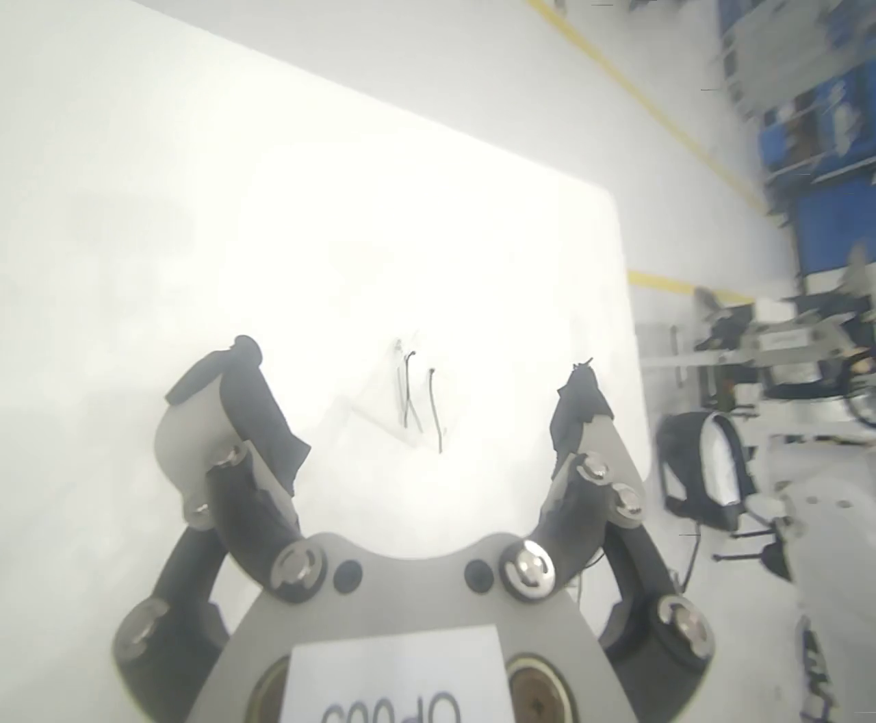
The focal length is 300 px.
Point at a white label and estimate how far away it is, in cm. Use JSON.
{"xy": [397, 674], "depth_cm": 4.7}
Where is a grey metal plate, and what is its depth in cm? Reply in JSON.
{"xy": [404, 589], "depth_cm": 5.7}
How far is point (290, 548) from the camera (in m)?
0.061
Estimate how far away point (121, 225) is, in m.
0.220
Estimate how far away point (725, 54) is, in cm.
370.0
